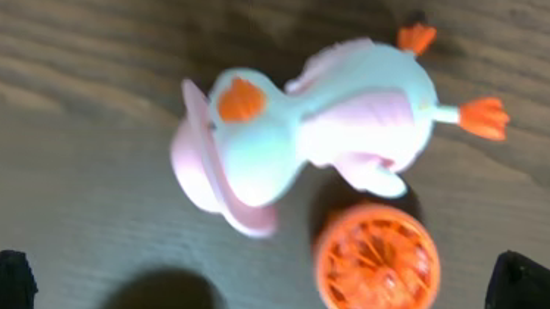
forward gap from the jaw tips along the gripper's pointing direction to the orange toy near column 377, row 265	3.1in
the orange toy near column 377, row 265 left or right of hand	Right
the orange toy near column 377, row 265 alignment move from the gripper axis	Right: 2.1in; down: 2.9in
